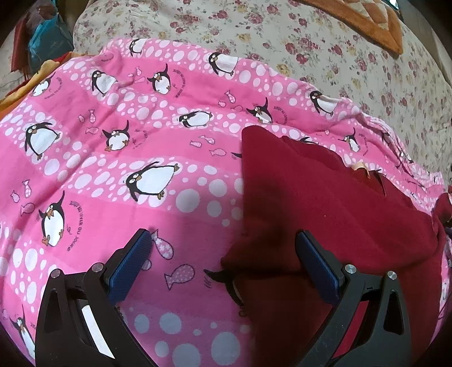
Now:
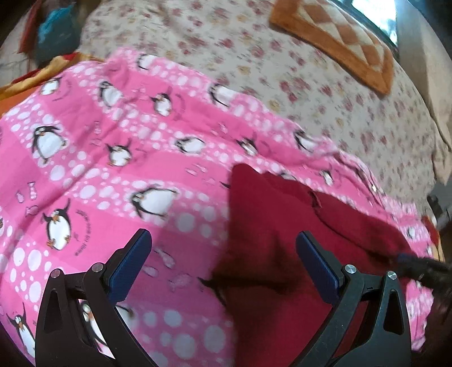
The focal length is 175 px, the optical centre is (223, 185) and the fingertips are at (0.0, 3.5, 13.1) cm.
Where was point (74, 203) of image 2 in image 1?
[68, 195]
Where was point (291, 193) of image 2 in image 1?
[315, 157]
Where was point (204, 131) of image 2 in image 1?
[210, 103]
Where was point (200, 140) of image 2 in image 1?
[206, 112]
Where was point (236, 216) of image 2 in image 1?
[249, 189]
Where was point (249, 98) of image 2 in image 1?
[254, 63]
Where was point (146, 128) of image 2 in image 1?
[145, 108]
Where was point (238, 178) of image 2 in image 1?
[250, 143]
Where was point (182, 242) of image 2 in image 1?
[183, 224]
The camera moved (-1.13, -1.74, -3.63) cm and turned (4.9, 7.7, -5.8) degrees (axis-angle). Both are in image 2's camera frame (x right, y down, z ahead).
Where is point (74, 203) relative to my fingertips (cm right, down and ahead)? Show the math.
Same point in image 1: (68, 195)
Lens distortion: too large to triangulate
Estimated depth ~ 14.4 cm
Right of the camera ~ -17.0 cm
Down from the camera ~ 2.1 cm
From the fingertips = (right, down, depth) - fingertips = (-17.0, 2.1, 14.4) - (0.0, 3.5, 13.1) = (-17.0, -1.4, 1.3) cm
Between the fingers? no
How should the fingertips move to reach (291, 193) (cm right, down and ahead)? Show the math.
Same point in image 1: (315, 157)
Lens distortion: too large to triangulate
Estimated depth ~ 25.5 cm
Right of the camera ~ 10.5 cm
Down from the camera ~ 1.2 cm
From the fingertips = (right, down, depth) - fingertips = (10.5, 1.2, 25.5) - (0.0, 3.5, 13.1) = (10.5, -2.3, 12.4) cm
Between the fingers? no
